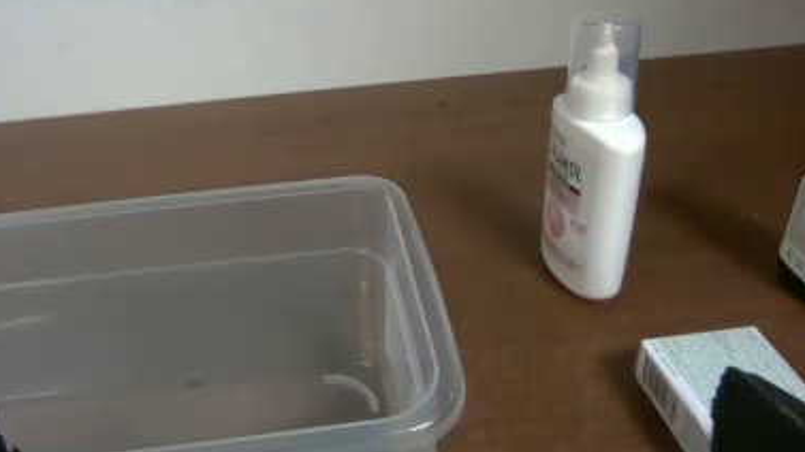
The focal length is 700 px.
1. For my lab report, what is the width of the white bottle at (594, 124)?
42 millimeters
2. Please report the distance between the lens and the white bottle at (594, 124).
315 millimeters
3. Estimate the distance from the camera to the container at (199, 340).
311 millimeters
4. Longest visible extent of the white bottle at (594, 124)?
138 millimeters
